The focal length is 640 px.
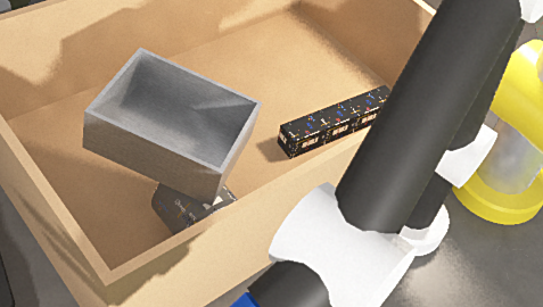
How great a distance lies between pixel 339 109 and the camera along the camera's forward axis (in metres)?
0.95

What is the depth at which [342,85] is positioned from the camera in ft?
3.43

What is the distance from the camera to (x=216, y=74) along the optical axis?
1028 mm

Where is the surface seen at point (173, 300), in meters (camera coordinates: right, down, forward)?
(-0.105, 0.159, 0.705)

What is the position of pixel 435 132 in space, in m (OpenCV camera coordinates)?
(0.119, -0.015, 0.461)

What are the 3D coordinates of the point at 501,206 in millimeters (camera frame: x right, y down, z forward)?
(319, 73, 880)

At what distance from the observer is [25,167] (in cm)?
66.3

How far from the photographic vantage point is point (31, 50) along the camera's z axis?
859 millimetres

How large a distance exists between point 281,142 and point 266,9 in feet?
0.97

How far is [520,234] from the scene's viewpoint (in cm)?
89.6

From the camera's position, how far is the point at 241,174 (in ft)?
2.96

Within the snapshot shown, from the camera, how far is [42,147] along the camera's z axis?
89.3 centimetres

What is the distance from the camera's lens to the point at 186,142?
31.62 inches

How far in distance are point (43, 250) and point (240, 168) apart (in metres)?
0.28
